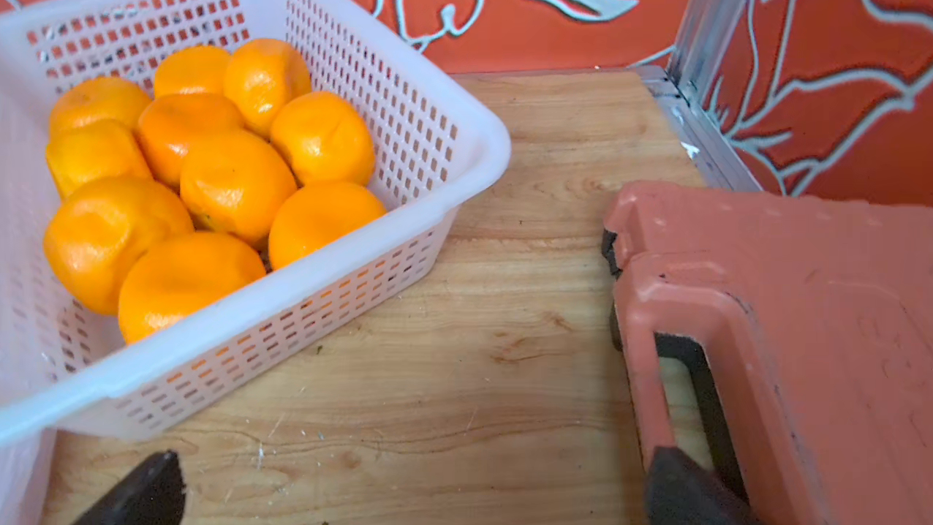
[request] Give the along-axis distance from the fingertip plane to the pale perforated basket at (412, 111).
[reply] about 23.4 cm
[request] The red-brown plastic case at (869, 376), left of the hand or right of it?
[reply] right
[request] From the jaws, how far left or right is the pale perforated basket?
[reply] left by 0.5 cm
